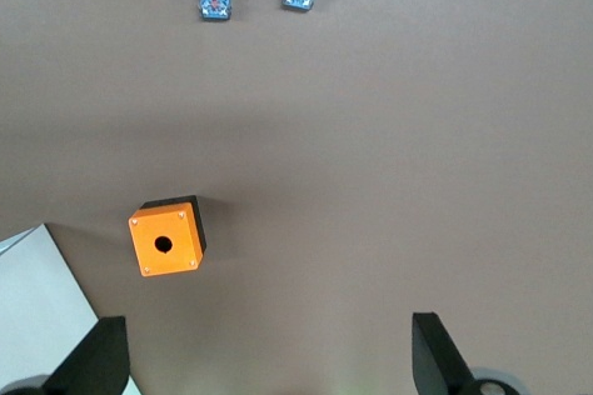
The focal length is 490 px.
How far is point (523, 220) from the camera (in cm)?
65.4
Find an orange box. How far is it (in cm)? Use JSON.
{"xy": [167, 231], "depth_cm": 59.2}
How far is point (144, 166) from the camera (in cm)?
63.7
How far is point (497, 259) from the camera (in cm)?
66.7
